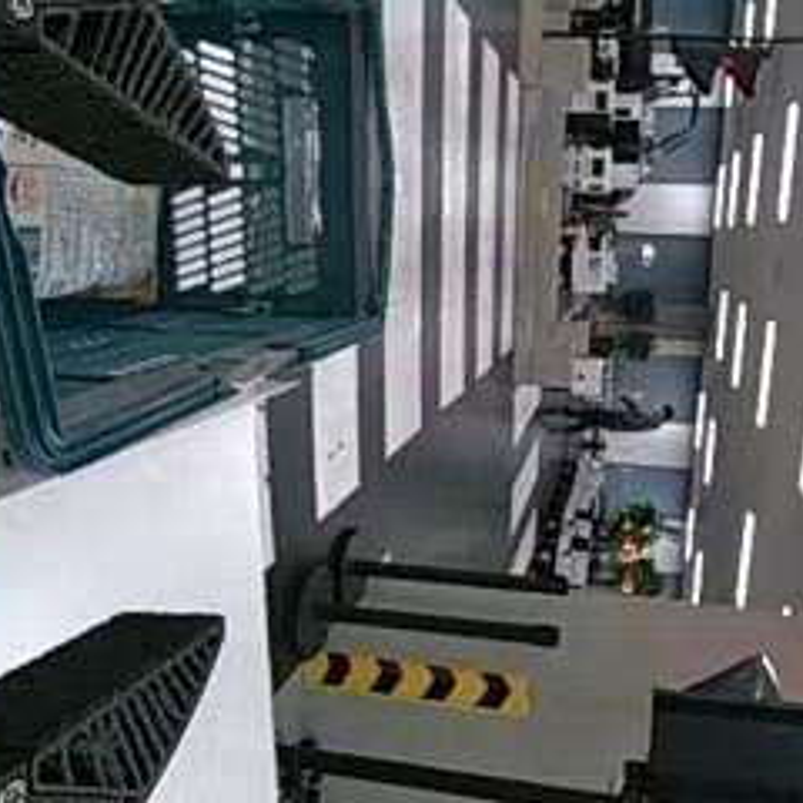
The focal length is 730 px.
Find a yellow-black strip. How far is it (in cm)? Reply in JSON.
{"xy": [346, 674], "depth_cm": 252.0}
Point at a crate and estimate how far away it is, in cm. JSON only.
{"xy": [302, 61], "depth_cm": 43.9}
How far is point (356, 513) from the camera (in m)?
2.961
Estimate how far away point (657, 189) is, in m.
11.800
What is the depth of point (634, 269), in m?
12.041
